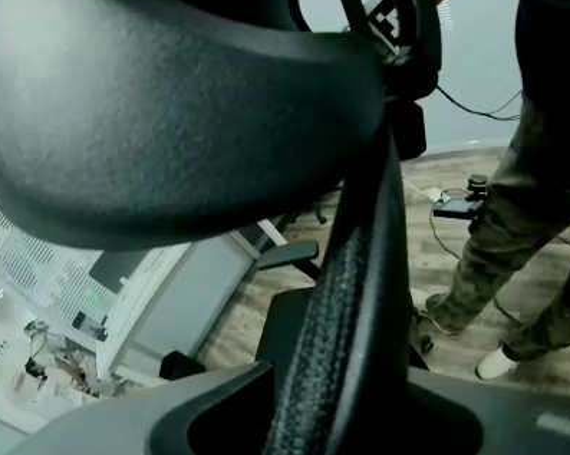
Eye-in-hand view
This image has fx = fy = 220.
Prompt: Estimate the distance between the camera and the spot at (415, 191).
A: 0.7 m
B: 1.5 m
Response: B: 1.5 m

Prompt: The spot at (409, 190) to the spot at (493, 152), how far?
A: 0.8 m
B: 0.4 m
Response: A: 0.8 m

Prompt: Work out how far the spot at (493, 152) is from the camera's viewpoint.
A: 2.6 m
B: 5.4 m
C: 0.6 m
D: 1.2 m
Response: D: 1.2 m

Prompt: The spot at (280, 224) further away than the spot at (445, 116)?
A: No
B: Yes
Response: B: Yes

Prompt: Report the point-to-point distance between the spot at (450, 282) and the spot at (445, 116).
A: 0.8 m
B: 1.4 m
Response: B: 1.4 m

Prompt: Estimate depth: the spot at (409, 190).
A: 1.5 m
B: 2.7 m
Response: A: 1.5 m

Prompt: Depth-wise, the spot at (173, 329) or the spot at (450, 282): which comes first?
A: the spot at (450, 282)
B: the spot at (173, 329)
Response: A: the spot at (450, 282)

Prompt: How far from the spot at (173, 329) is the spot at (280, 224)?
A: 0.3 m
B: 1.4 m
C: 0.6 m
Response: B: 1.4 m

